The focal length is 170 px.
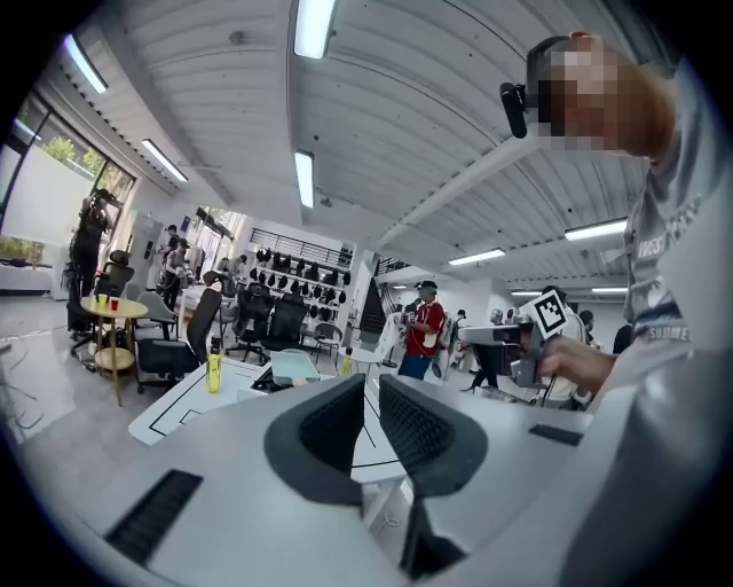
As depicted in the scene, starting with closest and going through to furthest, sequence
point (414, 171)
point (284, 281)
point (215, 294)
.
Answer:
1. point (215, 294)
2. point (414, 171)
3. point (284, 281)

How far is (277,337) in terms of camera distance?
2.43m

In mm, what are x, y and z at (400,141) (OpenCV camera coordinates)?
(325, -1583, 1440)

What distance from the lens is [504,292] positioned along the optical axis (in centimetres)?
433.0

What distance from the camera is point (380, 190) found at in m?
2.36

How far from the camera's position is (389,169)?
1.89 metres

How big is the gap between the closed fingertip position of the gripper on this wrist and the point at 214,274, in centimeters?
167.3

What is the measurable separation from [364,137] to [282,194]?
2.12 metres

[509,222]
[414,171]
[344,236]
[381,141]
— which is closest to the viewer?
[381,141]

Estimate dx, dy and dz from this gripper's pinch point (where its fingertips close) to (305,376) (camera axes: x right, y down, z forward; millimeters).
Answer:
(-254, 267, 501)

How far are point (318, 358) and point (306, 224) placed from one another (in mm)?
3063

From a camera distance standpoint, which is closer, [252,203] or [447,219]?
[447,219]

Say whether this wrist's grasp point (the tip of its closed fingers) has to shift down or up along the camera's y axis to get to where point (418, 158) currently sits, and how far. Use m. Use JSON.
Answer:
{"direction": "up", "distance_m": 1.568}

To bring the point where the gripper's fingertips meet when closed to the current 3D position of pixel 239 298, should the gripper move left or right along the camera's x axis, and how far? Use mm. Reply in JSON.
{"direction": "left", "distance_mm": 1749}

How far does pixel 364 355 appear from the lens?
1837mm

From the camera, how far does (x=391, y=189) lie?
90.06 inches

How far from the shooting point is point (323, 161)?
1.92 m

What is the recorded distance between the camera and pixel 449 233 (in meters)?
3.02

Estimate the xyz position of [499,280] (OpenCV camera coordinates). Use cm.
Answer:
(379.8, -39.4, 431.7)

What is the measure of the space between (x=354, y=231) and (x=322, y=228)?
2.606 ft

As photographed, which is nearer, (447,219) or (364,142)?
(364,142)

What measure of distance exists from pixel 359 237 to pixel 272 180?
2335mm

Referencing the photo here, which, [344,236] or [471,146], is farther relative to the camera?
[344,236]

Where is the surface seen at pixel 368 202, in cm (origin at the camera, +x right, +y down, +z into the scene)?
(-1.2, -155.8, 274.0)

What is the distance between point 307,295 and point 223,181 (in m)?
2.94

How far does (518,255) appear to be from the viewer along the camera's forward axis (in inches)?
110.32

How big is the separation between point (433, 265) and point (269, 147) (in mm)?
4479
